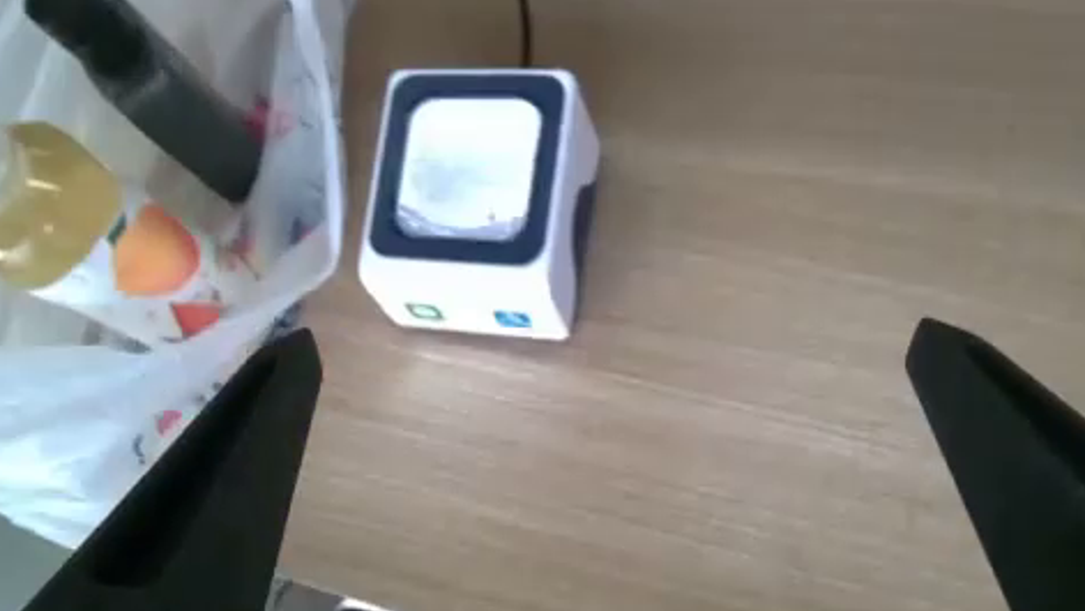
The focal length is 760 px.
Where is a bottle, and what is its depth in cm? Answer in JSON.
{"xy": [67, 231], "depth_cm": 30.7}
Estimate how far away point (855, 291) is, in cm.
35.7
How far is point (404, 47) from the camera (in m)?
0.440
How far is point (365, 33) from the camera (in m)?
0.447
